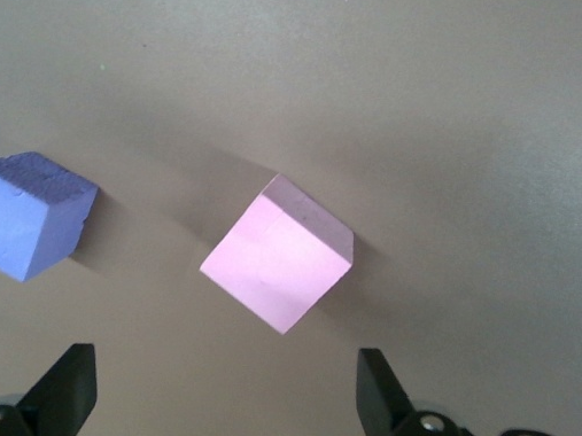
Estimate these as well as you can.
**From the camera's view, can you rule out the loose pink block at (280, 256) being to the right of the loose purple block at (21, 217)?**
no

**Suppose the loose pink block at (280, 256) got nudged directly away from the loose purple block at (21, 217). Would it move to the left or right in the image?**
right

